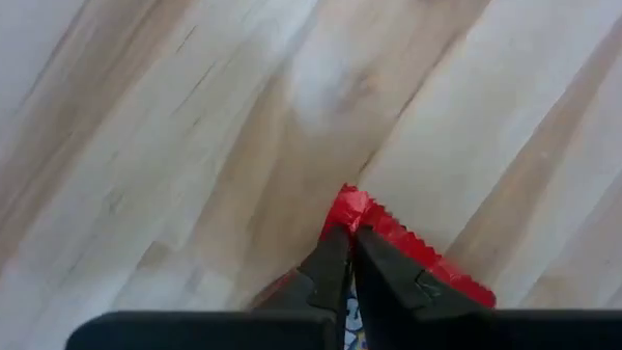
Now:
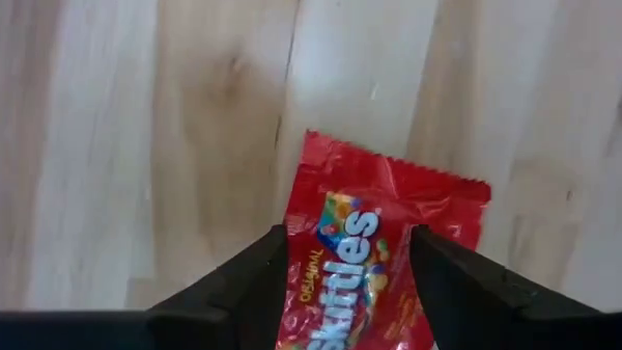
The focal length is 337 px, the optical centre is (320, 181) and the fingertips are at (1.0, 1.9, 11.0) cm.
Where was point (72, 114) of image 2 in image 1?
[184, 59]
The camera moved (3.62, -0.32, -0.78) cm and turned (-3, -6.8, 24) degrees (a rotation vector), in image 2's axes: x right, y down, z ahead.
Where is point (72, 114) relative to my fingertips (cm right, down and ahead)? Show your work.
Same point in image 1: (184, 59)
Lens distortion: small
With the camera's turn undone = (184, 59) rotated by (3, 6.8, -24) degrees = (186, 102)
Disparity in x = 186 - 72 = 114 px
Pixels from centre = 186 - 320 = -134 px
Depth = (focal length × move right - pixels from centre × move ahead) / disparity = (337 × 3.62 - (-134) × (-0.78)) / 114 = (1219.94 - 104.52) / 114 = 1115.42 / 114 = 9.8 cm
Right of the camera = (x - centre x) × depth / focal length = (72 - 320) × 9.8 / 337 = -7.2 cm
Down from the camera = (y - centre y) × depth / focal length = (114 - 181) × 9.8 / 337 = -1.9 cm
From the fingertips = (right, down, depth) - fingertips = (-7.2, -1.9, 9.8) - (1.0, 1.9, 11.0) = (-8.2, -3.8, -1.2) cm
Between the fingers? no
